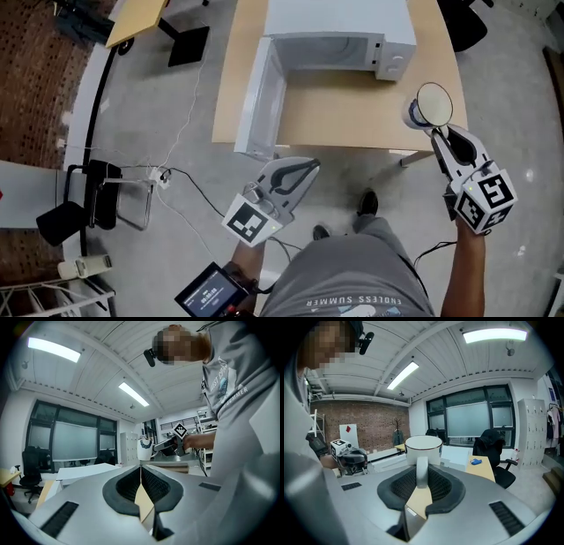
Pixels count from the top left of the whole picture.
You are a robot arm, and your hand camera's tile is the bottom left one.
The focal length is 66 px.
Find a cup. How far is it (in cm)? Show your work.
Location: (145, 449)
Endpoints: (146, 460), (148, 440)
Span in pixels = √((148 − 146)² + (460 − 440)²) = 20 px
Actual span ≈ 9.4 cm
Distance from the camera = focal length × actual span ÷ span in pixels = 66 × 9.4 ÷ 20 = 31.0 cm
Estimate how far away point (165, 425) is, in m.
6.634
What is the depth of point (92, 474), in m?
0.329
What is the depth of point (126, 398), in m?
2.293
